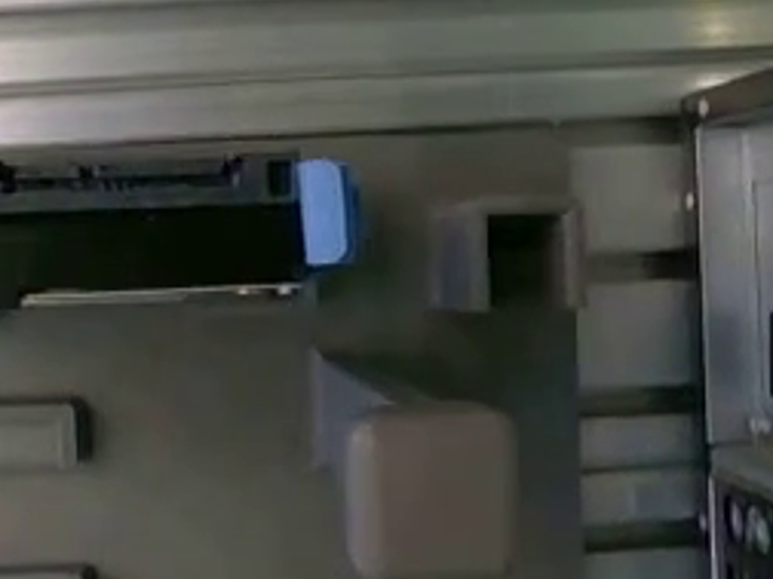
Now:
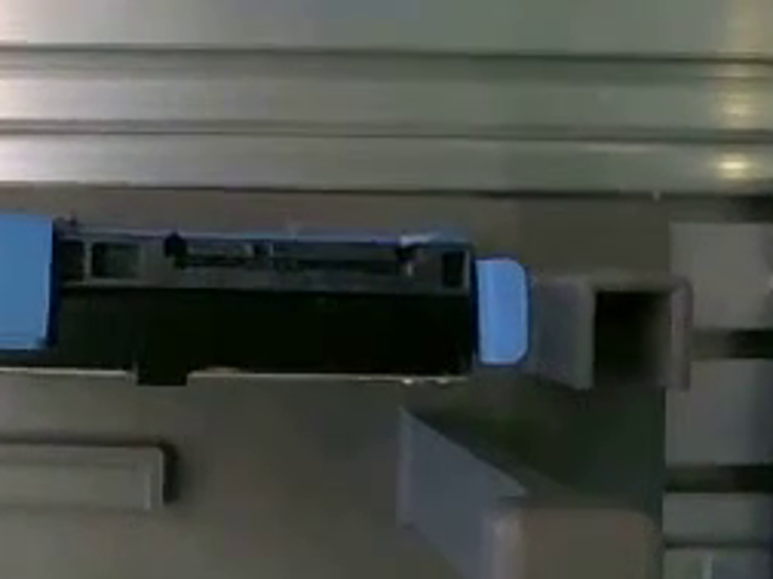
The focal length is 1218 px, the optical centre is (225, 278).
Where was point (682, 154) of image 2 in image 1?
[577, 80]
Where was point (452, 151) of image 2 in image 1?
[347, 92]
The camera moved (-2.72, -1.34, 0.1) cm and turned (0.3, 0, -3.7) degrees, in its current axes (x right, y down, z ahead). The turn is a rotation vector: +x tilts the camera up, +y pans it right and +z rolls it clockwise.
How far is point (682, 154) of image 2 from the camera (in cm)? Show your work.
In image 1: (577, 80)
Lens distortion: small
Without the rotation = (577, 80) rotated by (-0.3, 0, 3.7) degrees = (589, 110)
Shift in x = 589 - 682 = -93 px
Pixels from centre = 589 - 225 = 364 px
Depth = (focal length * move right - pixels from centre * move ahead) / shift = (1218 * (-2.72) - 364 * 0.1) / (-93) = (-3312.96 - 36.4) / (-93) = -3349.36 / (-93) = 36.0 cm
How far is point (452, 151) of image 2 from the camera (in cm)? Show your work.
In image 1: (347, 92)
Lens distortion: small
Without the rotation = (347, 92) rotated by (-0.3, 0, 3.7) degrees = (358, 107)
Shift in x = 358 - 452 = -94 px
Pixels from centre = 358 - 225 = 133 px
Depth = (focal length * move right - pixels from centre * move ahead) / shift = (1218 * (-2.72) - 133 * 0.1) / (-94) = (-3312.96 - 13.3) / (-94) = -3326.26 / (-94) = 35.4 cm
